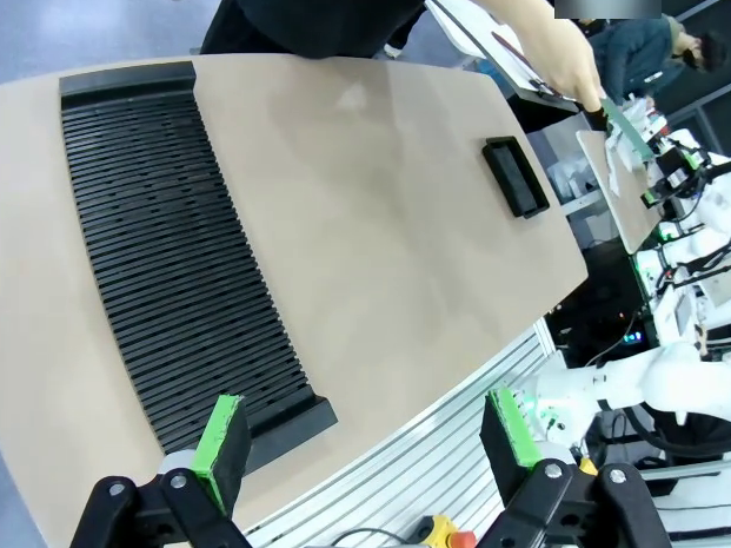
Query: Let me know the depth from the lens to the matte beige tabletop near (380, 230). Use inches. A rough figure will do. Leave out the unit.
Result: 25
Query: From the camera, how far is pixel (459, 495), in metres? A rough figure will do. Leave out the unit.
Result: 0.76
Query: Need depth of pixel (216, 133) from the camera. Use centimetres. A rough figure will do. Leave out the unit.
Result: 52
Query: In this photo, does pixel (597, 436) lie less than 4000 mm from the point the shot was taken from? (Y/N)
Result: Y.
